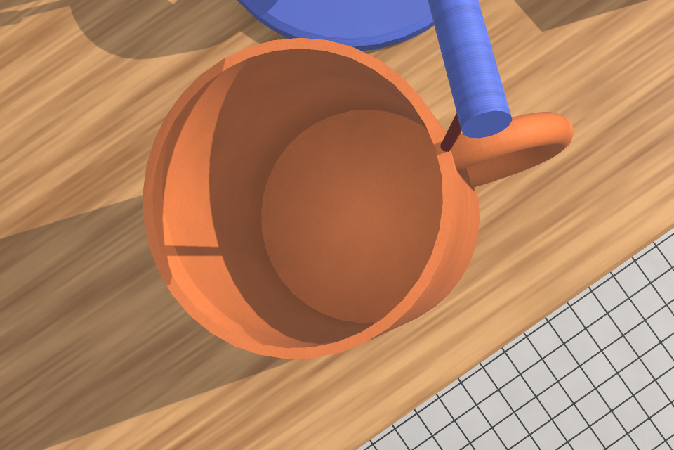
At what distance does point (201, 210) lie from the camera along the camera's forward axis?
312mm

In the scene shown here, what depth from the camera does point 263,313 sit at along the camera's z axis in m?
0.315

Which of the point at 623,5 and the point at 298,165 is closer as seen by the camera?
the point at 298,165

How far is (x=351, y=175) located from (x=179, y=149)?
10.2cm

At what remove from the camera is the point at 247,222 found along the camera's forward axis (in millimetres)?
361

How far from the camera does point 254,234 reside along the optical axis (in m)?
0.368

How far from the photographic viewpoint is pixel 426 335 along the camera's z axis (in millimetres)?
423

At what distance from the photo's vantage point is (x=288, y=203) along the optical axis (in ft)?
1.239

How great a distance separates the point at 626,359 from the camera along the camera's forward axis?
134.5 cm

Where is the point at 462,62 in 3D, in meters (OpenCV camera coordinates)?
(0.025, -0.032, 0.190)

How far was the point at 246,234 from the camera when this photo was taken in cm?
35.8

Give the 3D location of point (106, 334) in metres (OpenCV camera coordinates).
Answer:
(-0.103, 0.049, 0.426)

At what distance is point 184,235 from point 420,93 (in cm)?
17.6

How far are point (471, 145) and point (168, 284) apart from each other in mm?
95

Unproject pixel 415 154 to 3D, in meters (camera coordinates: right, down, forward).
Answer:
(0.030, -0.027, 0.368)

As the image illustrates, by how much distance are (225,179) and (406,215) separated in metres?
0.076

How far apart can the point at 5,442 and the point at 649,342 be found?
1.100 meters

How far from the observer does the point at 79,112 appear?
436 millimetres

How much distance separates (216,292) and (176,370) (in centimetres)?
14.0

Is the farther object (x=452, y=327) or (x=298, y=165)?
(x=452, y=327)
